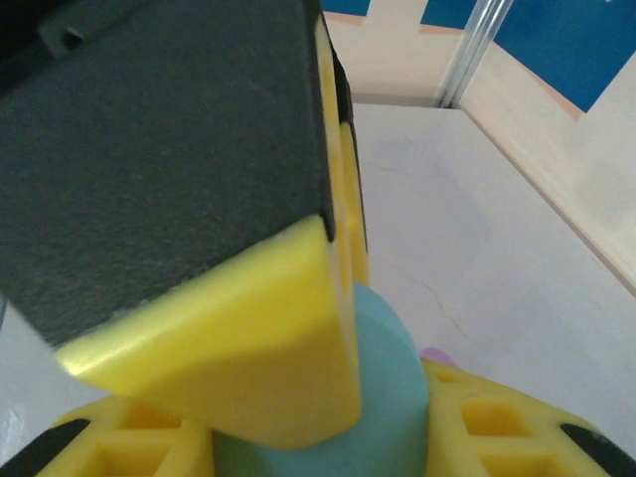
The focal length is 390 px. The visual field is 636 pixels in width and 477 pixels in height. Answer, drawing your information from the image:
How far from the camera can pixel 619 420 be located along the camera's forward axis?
1.237 ft

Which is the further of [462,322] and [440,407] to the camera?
[462,322]

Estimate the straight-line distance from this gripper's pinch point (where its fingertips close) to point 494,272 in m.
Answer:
0.448

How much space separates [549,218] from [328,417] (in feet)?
2.086

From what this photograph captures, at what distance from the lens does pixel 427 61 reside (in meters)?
0.759

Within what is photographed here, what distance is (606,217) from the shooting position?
0.550 meters

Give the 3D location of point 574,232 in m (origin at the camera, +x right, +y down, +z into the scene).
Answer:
(0.395, -0.007, 0.585)

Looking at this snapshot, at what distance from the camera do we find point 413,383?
0.071 metres

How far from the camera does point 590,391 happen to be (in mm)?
394

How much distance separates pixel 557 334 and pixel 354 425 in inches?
18.25

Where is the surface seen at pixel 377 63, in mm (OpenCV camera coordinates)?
(118, -328, 732)

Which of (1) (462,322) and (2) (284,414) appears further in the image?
(1) (462,322)

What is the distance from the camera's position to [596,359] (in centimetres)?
42.3

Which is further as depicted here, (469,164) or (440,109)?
(440,109)

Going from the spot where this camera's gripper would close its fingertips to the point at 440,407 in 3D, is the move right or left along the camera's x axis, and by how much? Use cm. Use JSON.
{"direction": "right", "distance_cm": 2.1}

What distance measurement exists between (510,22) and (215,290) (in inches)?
32.53

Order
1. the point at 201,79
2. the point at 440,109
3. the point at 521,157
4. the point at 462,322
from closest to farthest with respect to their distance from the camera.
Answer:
the point at 201,79 < the point at 462,322 < the point at 521,157 < the point at 440,109

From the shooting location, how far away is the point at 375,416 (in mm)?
67

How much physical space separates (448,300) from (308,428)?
0.403 meters

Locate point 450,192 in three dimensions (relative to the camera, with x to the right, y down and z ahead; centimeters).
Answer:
(20.3, -6.7, 58.2)

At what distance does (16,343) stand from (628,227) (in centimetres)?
70.9

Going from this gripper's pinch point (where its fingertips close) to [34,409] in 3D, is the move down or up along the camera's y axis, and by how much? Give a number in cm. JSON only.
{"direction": "down", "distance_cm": 9.3}

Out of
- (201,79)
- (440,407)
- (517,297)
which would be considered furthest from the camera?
(517,297)

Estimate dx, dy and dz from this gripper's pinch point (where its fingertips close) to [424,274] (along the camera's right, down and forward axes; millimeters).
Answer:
(127, 10, 363)

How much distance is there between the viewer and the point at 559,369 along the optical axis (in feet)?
1.326

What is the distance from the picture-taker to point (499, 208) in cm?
58.0

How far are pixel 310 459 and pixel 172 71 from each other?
0.065 m
